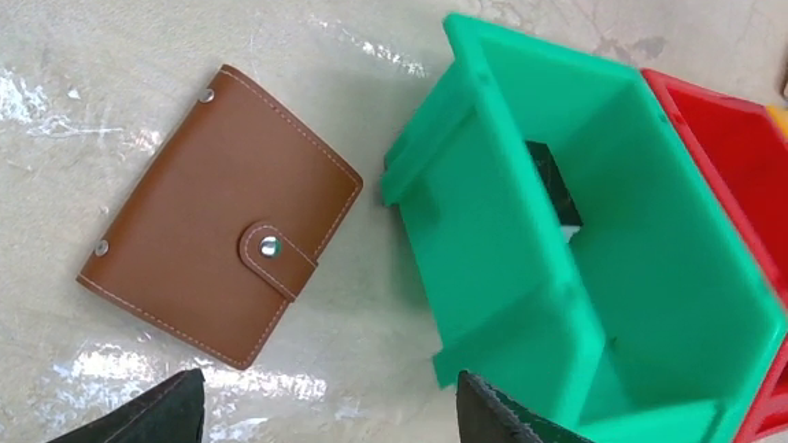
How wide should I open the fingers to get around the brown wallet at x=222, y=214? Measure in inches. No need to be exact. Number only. 3
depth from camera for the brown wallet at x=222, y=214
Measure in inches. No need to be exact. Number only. 9
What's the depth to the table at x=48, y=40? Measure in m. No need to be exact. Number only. 0.19
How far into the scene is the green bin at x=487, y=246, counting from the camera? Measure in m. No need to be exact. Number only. 0.21
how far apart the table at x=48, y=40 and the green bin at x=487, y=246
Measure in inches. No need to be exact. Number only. 7
